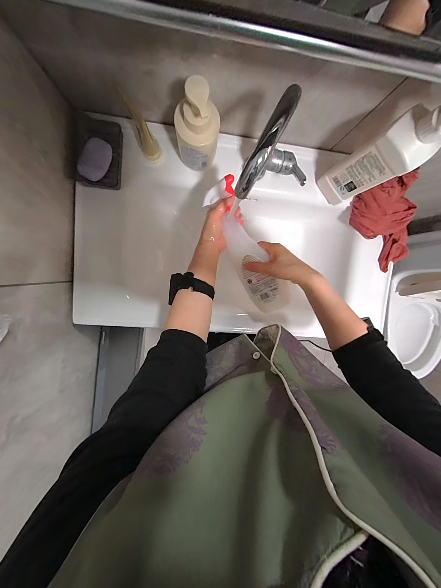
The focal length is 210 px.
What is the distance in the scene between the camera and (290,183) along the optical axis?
1.770 ft

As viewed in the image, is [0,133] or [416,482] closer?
[416,482]

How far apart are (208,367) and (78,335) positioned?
38.4cm

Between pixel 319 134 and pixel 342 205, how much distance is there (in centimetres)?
18.2

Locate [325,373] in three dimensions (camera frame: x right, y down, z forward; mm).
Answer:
(151, 115, 309)

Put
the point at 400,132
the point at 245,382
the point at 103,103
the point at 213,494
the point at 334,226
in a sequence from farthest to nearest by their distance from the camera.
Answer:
the point at 334,226 → the point at 103,103 → the point at 400,132 → the point at 245,382 → the point at 213,494

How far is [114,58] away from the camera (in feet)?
1.135

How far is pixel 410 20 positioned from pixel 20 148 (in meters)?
0.635

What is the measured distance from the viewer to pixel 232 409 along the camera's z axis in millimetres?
220

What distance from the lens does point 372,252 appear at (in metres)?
0.563

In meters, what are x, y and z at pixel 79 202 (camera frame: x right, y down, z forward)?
(-0.317, -0.205, 0.480)

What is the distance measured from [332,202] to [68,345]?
2.393 ft

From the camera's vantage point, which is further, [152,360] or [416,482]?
[152,360]

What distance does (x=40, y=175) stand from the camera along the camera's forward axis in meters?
0.386

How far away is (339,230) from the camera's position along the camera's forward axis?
58.8 cm

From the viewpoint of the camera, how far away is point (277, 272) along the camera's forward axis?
43.8 centimetres

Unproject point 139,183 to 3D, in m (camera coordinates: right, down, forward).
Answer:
(-0.186, -0.253, 0.491)

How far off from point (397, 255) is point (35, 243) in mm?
808

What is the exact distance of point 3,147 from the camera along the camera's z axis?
31.2 centimetres

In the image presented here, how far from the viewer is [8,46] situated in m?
0.304

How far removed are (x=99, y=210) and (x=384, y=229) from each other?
69.4 centimetres

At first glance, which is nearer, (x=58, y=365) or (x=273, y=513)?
(x=273, y=513)

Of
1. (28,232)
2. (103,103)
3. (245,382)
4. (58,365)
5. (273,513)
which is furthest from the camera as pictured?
(58,365)
